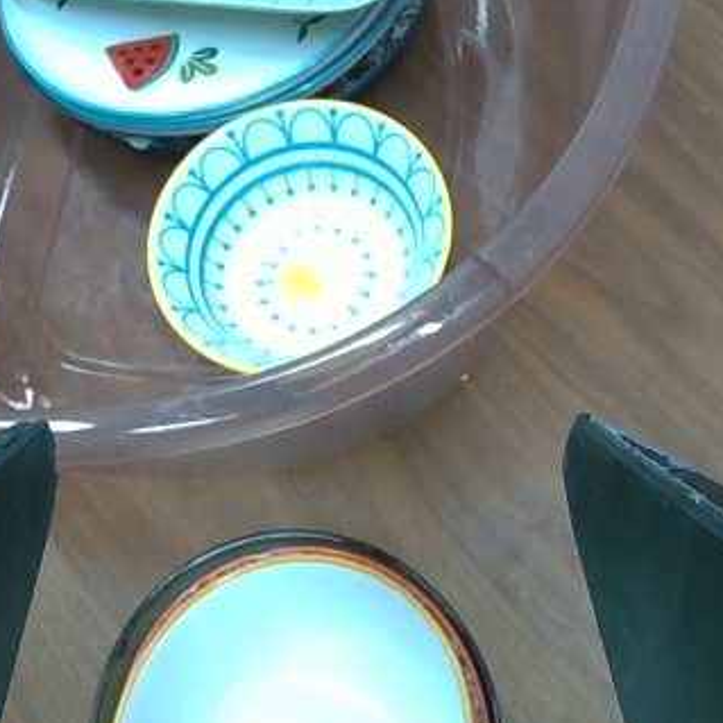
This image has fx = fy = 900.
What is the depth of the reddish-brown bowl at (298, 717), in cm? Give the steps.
True size ≈ 12.5 cm
Opposite edges: (96, 696), (495, 696)
Apparent size = 495 - 96 = 399 px
Depth = focal length × true size / apparent size = 900 × 12.5 / 399 = 28.2 cm
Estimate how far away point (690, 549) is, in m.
0.10
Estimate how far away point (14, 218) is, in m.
0.44
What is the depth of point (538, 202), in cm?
22.4
